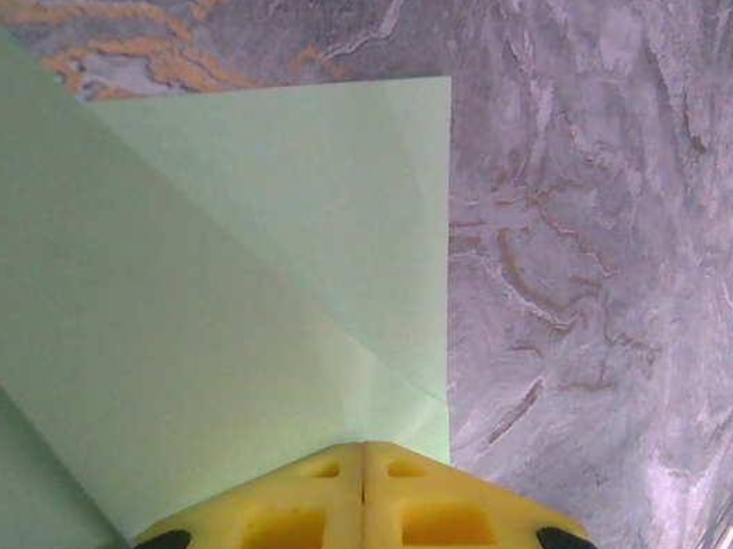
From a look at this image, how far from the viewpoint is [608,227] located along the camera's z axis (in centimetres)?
15.1

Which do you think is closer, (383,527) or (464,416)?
(383,527)

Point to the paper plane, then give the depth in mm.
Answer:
(175, 280), 63 mm

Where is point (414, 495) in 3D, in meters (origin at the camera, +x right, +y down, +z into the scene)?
(0.006, 0.029, 0.072)

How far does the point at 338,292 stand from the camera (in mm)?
81

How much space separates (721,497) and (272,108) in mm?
523

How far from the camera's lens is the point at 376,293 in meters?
0.09

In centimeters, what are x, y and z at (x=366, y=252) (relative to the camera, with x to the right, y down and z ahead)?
(0.0, -0.3, 8.4)

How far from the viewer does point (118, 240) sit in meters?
0.06

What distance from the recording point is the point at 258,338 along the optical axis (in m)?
0.07

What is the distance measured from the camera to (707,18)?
169 mm

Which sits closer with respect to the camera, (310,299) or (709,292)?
(310,299)

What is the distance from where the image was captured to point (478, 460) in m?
0.13

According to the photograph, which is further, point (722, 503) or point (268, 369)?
point (722, 503)

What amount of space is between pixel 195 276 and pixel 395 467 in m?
0.04

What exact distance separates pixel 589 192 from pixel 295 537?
107 mm

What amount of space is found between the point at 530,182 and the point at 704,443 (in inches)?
11.87

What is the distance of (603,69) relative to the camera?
12.7 centimetres
